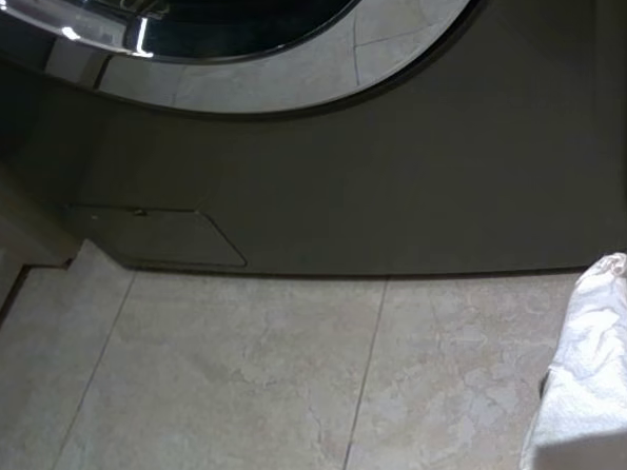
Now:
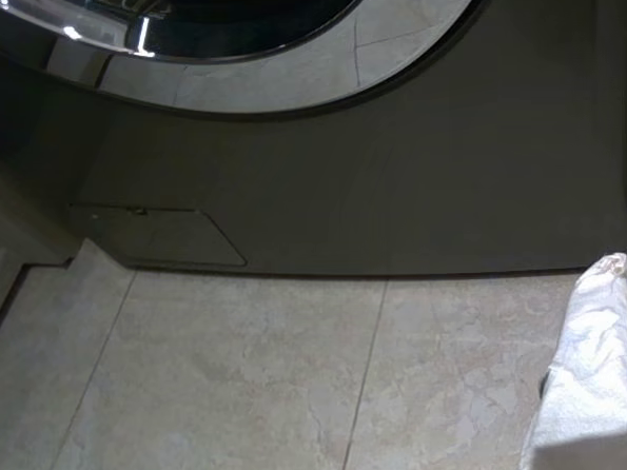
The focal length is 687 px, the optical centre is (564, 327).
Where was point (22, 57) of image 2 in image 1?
[20, 57]
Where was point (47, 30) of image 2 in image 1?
[46, 30]
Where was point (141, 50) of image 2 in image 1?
[140, 50]
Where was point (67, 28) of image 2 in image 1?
[66, 29]
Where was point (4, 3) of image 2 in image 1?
[2, 4]
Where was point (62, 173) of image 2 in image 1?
[61, 174]
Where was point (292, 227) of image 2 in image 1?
[292, 227]
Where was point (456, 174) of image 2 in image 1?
[456, 173]
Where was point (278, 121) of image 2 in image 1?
[277, 121]
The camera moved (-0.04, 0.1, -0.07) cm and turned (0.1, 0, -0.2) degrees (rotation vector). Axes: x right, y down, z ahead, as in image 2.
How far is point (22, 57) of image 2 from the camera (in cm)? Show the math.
Same point in image 1: (20, 57)
Lens distortion: small
Without the rotation = (20, 57) rotated by (-0.1, 0, 0.2) degrees = (21, 56)
Parallax in x = 21 - 22 = -1 px, too small to triangulate
Depth ≈ 55.2 cm
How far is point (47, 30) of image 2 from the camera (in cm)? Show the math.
Same point in image 1: (46, 30)
Lens distortion: small
Without the rotation = (46, 30) rotated by (-0.1, 0, 0.2) degrees = (47, 30)
Parallax in x = 47 - 47 = 0 px, too small to triangulate
Depth ≈ 53.0 cm
